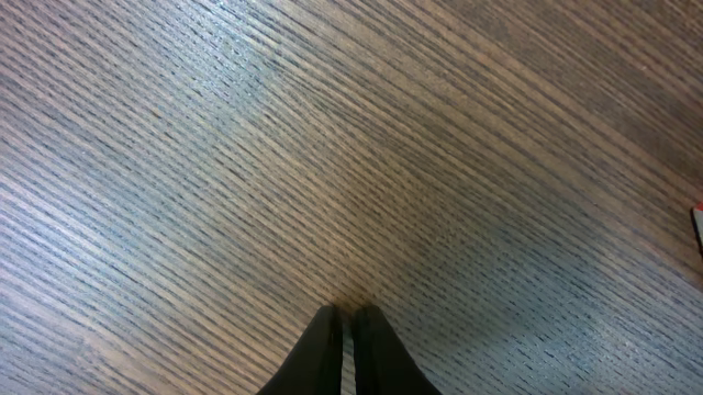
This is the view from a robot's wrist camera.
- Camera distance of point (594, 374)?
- about 10.4 centimetres
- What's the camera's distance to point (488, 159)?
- about 9.2 centimetres
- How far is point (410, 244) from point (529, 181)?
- about 3.5 centimetres
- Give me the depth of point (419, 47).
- about 8.7 centimetres
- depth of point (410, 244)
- about 9.6 centimetres
